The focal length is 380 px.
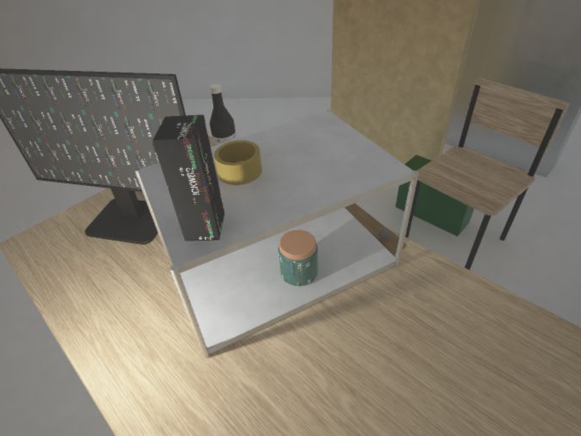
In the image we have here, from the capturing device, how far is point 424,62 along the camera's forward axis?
87.80 inches

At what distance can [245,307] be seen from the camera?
859 millimetres

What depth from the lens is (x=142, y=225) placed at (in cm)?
108.8

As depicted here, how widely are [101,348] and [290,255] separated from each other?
0.456 m

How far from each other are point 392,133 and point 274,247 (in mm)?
1943

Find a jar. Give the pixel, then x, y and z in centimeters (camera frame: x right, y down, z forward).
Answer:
(298, 258), at (1.6, 8.7, 82.8)

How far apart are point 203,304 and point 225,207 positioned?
0.914ft

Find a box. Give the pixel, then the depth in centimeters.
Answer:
(190, 176), 55.6 centimeters

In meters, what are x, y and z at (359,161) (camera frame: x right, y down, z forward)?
(0.145, -0.118, 0.801)

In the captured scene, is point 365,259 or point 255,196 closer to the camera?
point 255,196

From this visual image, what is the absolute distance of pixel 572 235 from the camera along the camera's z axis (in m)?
2.257

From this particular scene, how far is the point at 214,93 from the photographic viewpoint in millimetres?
1082

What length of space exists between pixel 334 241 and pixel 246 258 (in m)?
0.231

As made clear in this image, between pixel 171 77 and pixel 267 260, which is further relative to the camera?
pixel 267 260

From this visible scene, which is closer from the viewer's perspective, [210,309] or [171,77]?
[171,77]

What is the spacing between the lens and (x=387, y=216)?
96.34 inches

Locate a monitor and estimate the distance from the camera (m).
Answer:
(88, 133), 0.918 m

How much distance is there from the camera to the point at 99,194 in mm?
1222

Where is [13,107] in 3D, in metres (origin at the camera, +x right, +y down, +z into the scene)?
(-0.692, -0.276, 0.914)

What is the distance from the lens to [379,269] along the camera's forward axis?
0.926 meters
